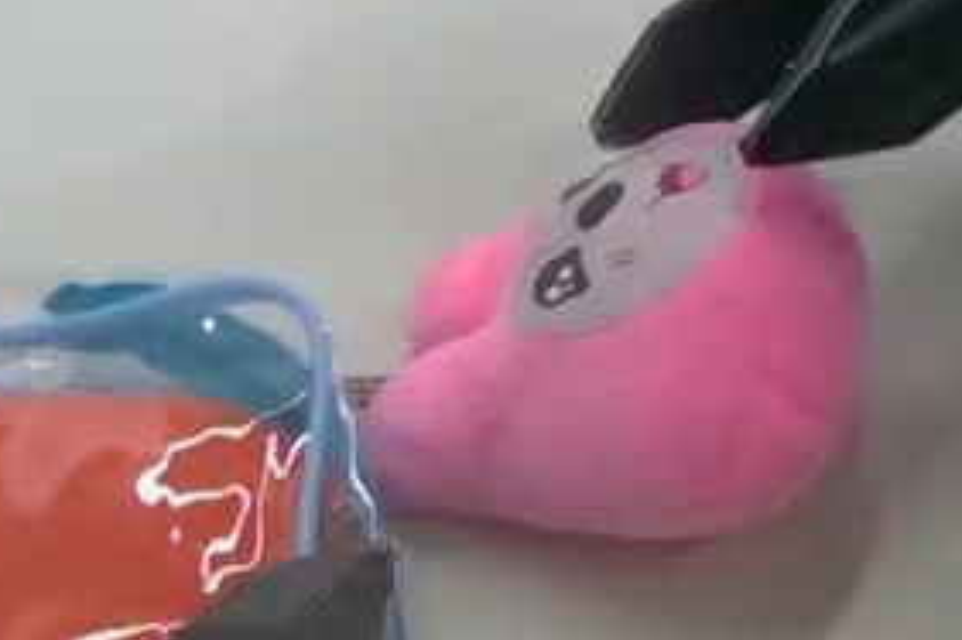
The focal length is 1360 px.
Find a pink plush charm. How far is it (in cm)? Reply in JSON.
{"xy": [631, 367], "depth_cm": 23.4}
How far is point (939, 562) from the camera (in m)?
0.266
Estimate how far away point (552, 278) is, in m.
0.250
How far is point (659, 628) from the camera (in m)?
0.253
